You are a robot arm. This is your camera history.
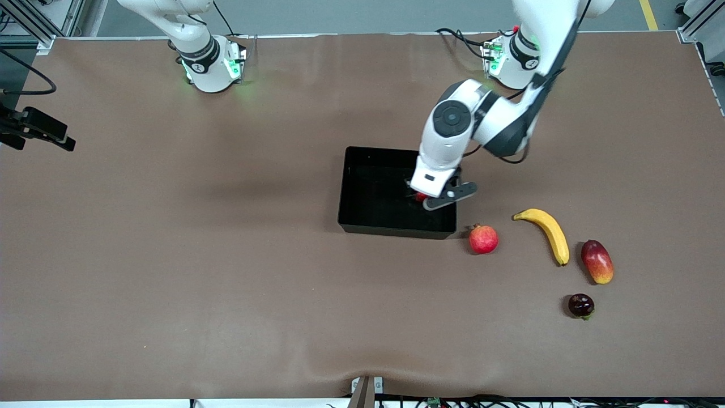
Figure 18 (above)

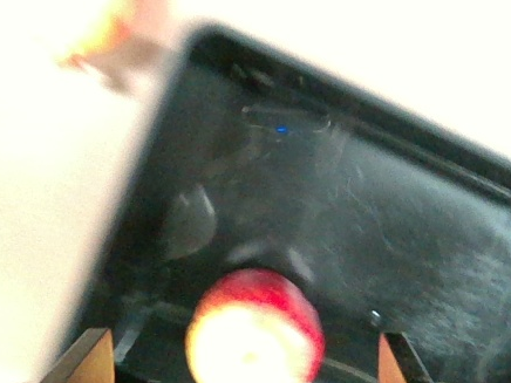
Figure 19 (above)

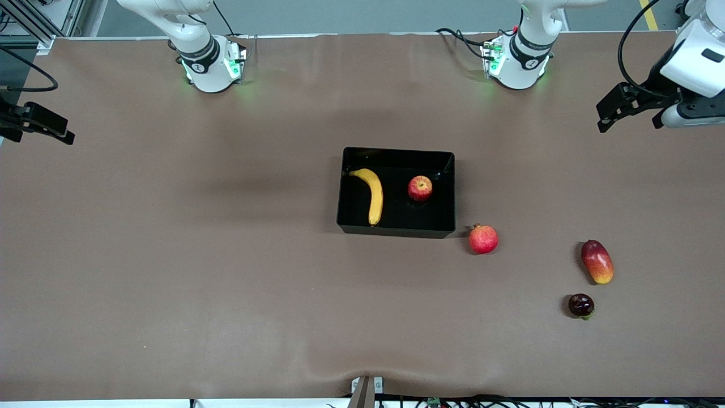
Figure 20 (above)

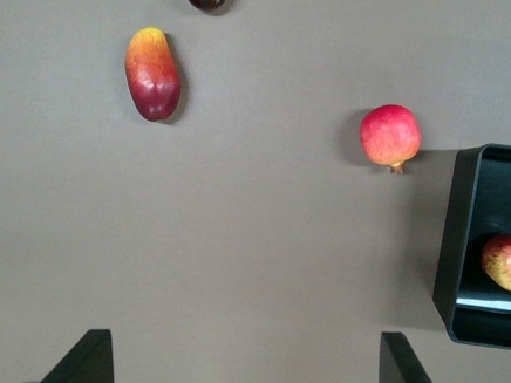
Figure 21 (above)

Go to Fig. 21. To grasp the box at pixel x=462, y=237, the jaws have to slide right.
